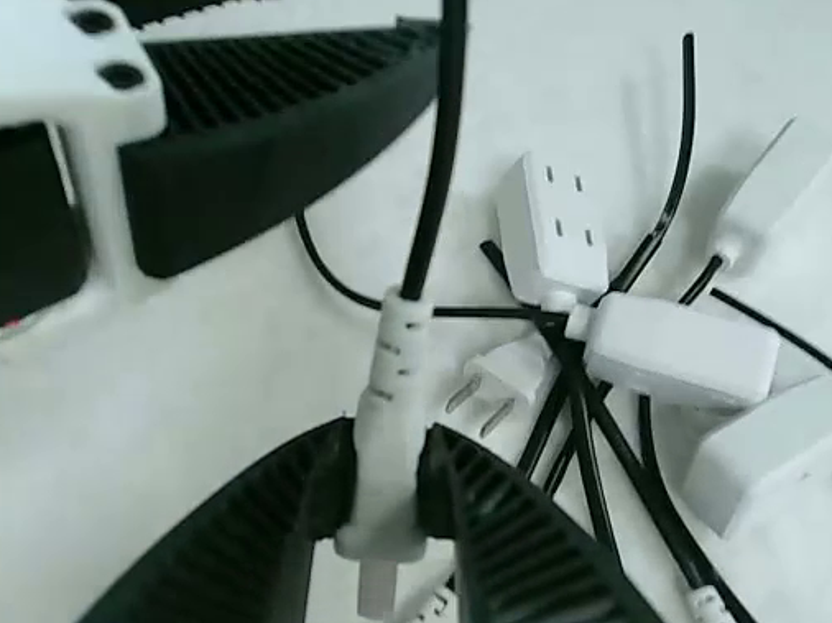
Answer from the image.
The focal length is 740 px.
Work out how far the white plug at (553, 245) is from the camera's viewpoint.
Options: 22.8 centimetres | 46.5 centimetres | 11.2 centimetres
22.8 centimetres
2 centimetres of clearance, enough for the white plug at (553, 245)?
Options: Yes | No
No
